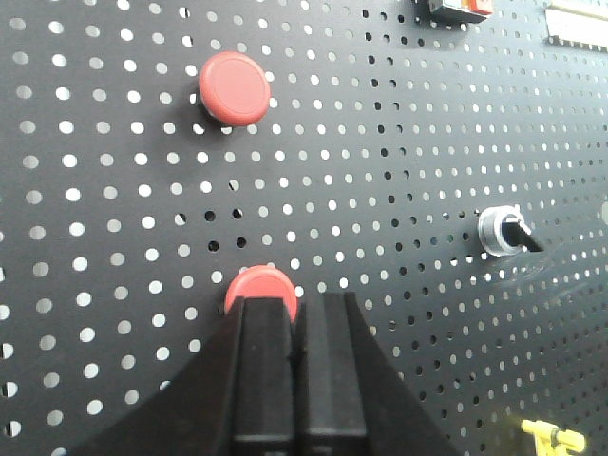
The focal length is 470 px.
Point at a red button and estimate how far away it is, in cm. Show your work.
Location: (263, 281)
Endpoints: (229, 286), (297, 296)
Apparent span = sqrt((297 - 229)**2 + (296 - 286)**2) = 69 px
Real span ~ 3.6 cm
Distance = focal length * real span / apparent span = 470 * 3.6 / 69 = 24.5 cm
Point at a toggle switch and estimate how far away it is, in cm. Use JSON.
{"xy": [501, 231], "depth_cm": 33.4}
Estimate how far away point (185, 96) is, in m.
0.245
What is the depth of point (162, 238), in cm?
23.1
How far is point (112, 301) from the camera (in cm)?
21.6
